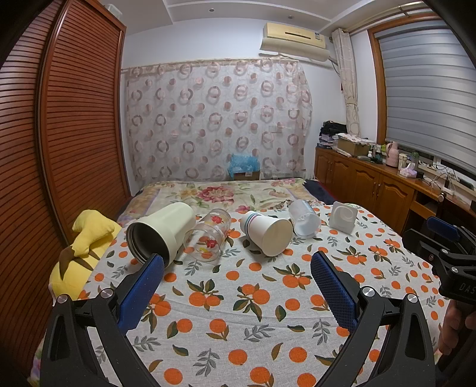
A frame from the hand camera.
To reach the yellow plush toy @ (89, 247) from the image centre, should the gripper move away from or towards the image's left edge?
towards
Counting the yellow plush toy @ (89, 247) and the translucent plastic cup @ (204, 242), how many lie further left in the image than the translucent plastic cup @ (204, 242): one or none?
one
